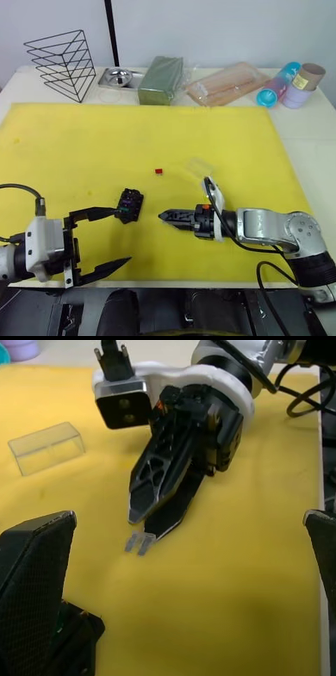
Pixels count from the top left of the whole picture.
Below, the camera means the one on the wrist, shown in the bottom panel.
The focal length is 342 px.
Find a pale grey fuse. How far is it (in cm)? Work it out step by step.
Location: (140, 543)
Endpoints: (127, 539), (151, 546)
Apparent span = √((151 - 127)² + (546 - 539)²) = 25 px
Real span ≈ 1.7 cm
Distance from the camera = focal length × real span / apparent span = 342 × 1.7 / 25 = 23.3 cm
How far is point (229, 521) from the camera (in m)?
0.245
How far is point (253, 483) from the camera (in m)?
0.277
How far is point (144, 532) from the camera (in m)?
0.242
